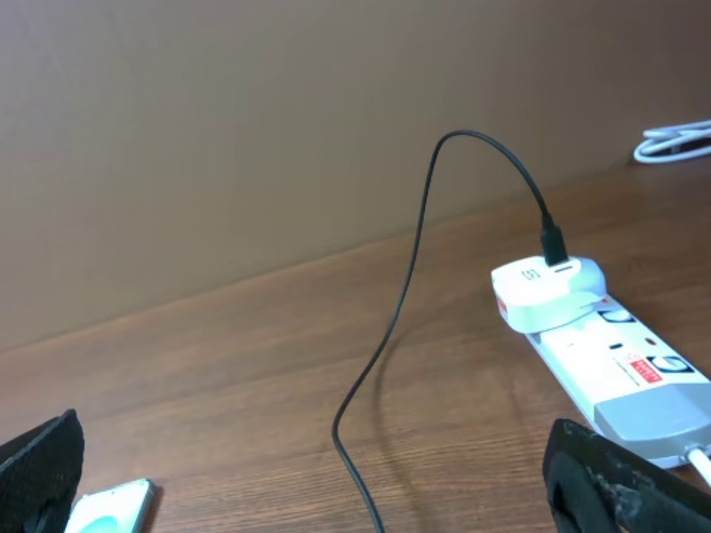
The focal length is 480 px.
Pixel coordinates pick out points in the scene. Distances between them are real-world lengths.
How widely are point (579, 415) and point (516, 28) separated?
1.335ft

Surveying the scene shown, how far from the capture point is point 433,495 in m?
0.29

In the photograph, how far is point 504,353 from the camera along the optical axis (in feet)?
1.23

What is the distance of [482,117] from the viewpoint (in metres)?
0.56

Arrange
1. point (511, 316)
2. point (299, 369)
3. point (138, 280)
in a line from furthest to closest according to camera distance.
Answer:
point (138, 280) > point (299, 369) > point (511, 316)

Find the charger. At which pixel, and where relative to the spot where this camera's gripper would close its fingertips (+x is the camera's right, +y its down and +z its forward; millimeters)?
(541, 295), offset (133, -15, 241)

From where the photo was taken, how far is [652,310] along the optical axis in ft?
1.22

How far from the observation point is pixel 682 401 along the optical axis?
0.27 meters

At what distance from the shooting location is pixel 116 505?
0.34 metres

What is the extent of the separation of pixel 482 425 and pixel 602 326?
0.10 meters

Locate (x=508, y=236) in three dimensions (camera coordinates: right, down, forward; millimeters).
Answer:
(163, -33, 530)

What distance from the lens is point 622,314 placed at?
0.34 m

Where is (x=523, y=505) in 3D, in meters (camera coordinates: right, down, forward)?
(0.090, 0.130, 0.268)

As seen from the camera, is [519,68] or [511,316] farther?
[519,68]

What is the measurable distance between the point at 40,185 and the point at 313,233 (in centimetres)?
35.7

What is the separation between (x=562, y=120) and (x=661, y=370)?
36.4 centimetres

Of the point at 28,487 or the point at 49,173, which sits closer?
the point at 28,487

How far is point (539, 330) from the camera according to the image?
1.115ft
